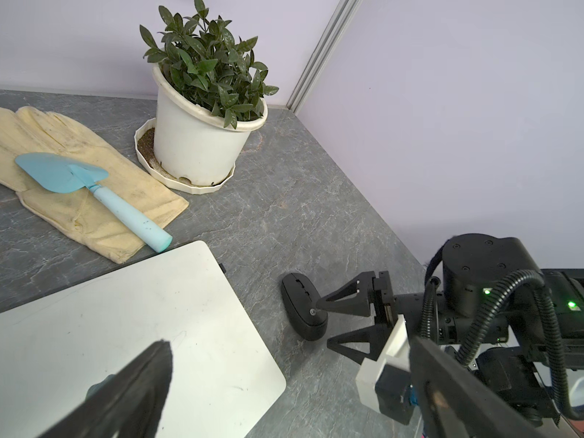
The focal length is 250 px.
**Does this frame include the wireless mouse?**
yep

